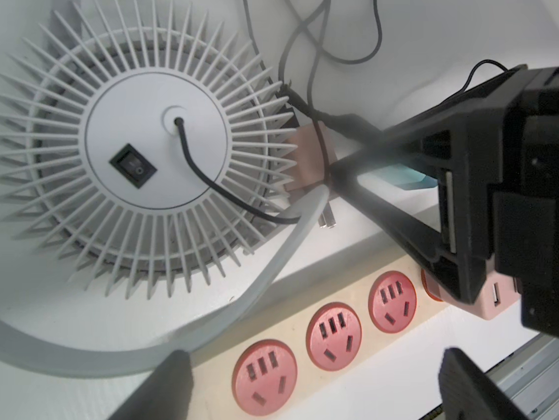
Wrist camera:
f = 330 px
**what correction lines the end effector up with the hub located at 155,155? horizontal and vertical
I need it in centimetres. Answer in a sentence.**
Relative to where the gripper currently aims, the hub located at 155,155 lies 6.8 centimetres left and 3.1 centimetres up.

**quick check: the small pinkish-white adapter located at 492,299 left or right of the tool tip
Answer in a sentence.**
The small pinkish-white adapter located at 492,299 lies to the gripper's right.

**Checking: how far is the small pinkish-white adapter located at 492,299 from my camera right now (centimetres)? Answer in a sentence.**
As far as I can tell, the small pinkish-white adapter located at 492,299 is 18.7 centimetres from the camera.

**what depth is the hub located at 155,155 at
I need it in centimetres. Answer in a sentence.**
In camera coordinates, the hub located at 155,155 has a depth of 14.1 centimetres.

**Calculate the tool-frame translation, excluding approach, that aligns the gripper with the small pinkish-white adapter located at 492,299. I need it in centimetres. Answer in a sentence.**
The alignment correction needed for the small pinkish-white adapter located at 492,299 in the gripper's frame is 10.1 centimetres right and 5.6 centimetres down.

